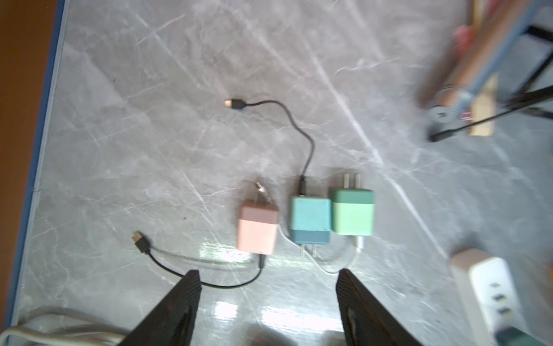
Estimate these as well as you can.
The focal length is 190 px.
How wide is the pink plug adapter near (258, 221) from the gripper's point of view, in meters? 0.040
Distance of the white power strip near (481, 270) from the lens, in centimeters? 20.6
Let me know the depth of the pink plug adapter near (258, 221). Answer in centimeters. 19.8
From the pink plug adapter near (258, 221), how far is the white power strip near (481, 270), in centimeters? 24.3
